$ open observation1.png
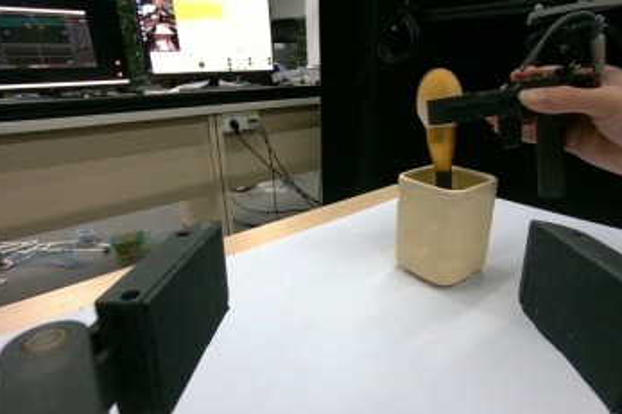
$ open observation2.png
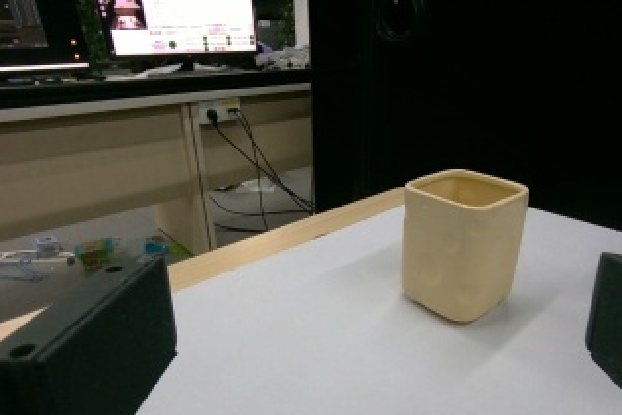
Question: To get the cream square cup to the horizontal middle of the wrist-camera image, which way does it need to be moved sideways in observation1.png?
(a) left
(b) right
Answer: (a) left

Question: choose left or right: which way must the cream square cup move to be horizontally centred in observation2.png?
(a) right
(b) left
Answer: (b) left

